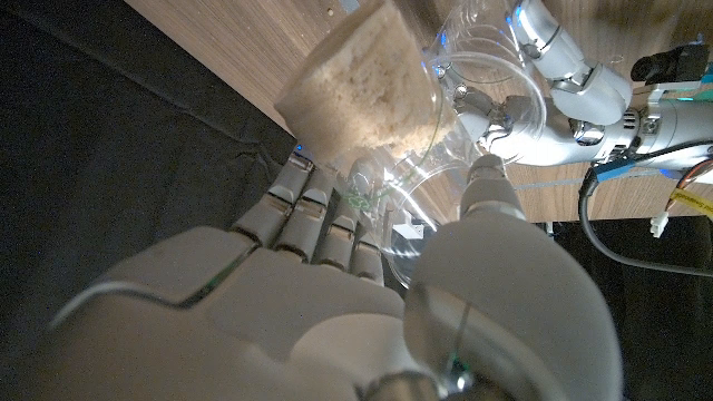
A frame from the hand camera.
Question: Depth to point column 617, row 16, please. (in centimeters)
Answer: Approximately 25.2 cm.

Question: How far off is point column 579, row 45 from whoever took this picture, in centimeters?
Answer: Close to 28.1 cm.

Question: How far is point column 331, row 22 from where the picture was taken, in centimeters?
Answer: It's 30.5 cm away.

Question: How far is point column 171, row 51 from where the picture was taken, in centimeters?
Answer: The depth is 37.4 cm.

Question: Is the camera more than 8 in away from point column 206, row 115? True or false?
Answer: true

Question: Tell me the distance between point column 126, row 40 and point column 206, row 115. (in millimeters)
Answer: Somewhere around 118 mm.

